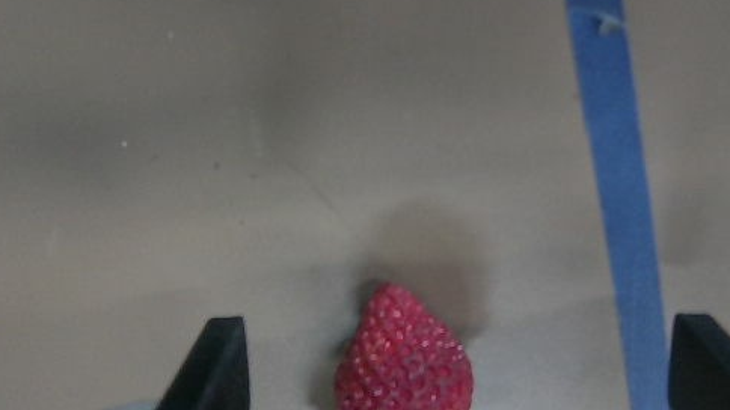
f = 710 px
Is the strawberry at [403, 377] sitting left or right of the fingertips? left
